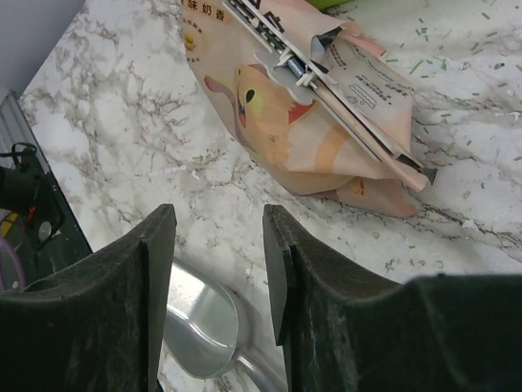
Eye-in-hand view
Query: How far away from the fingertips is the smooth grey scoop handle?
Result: 21.1 centimetres
